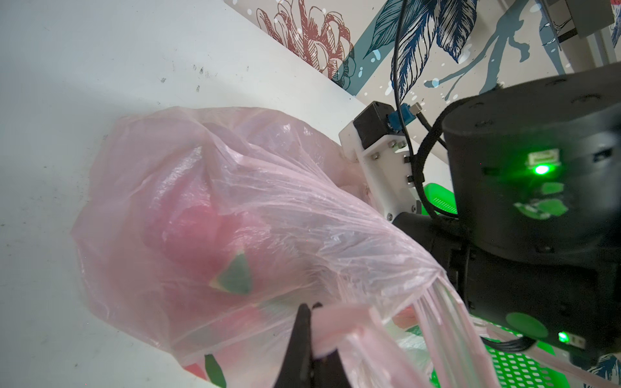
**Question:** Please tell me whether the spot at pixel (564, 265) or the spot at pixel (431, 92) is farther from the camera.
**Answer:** the spot at pixel (431, 92)

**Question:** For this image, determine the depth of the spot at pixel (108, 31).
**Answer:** approx. 26.2 centimeters

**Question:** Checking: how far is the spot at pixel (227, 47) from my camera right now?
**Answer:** approx. 38.0 centimeters

